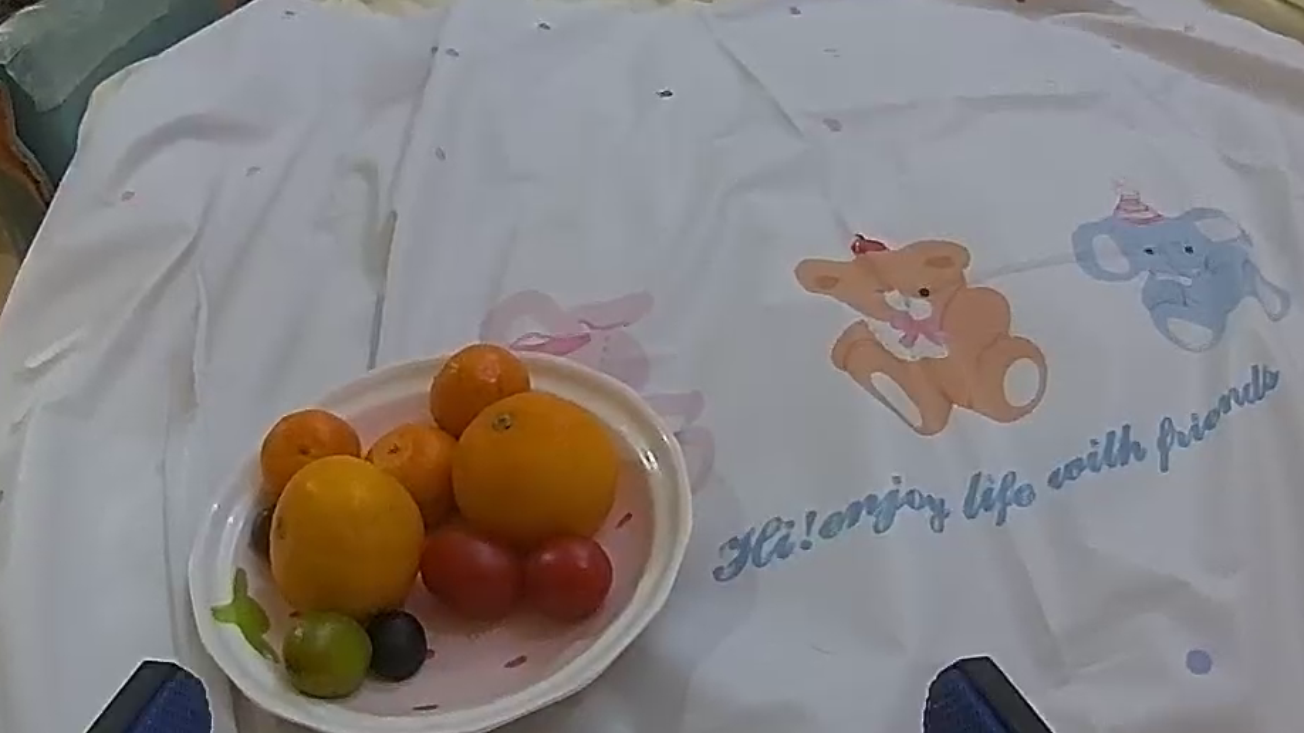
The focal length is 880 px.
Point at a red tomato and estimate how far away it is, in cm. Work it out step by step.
Pixel: (566, 580)
Opposite edges: (523, 579), (611, 579)
Size in the image = 611 - 523 = 88 px
Real size: about 3.1 cm
Distance from the camera = focal length * real size / size in the image = 880 * 3.1 / 88 = 31.0 cm
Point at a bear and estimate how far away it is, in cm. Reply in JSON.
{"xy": [936, 343], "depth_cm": 37.3}
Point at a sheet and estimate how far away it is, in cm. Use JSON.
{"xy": [1063, 324], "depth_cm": 36.3}
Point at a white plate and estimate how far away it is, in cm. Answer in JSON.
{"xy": [486, 676], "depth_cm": 30.0}
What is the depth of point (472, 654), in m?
0.310
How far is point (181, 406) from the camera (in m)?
0.416
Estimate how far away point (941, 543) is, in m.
0.293
